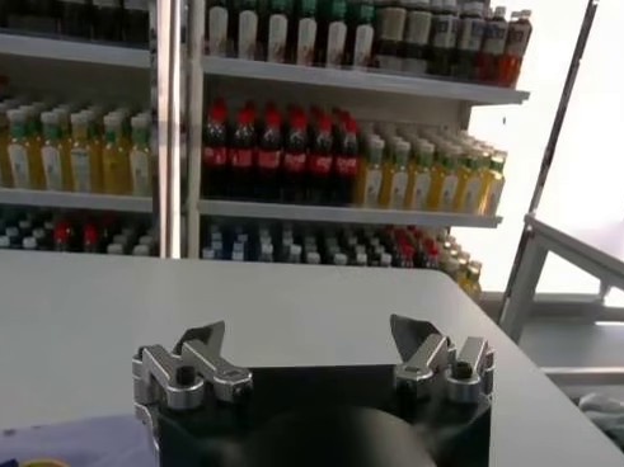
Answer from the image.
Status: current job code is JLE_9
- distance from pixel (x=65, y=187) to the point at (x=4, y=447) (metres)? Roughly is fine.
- 0.92 m
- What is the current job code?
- The current job code is JLE_9.
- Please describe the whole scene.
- A black and metal gripper sits at the bottom of the view, over a pale table with a light purple cloth at the lower left. Behind the table, shelves hold rows of bottles, including dark ones with red caps and labels and others with yellow contents. A bright area and a grey metal frame are on the right.
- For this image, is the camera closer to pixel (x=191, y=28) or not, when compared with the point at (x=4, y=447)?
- no
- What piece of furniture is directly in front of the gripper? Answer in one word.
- Table
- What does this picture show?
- A robot gripper is held over a pale table, with shelves full of bottled drinks behind it.
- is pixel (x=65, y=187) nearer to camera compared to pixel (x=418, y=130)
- yes
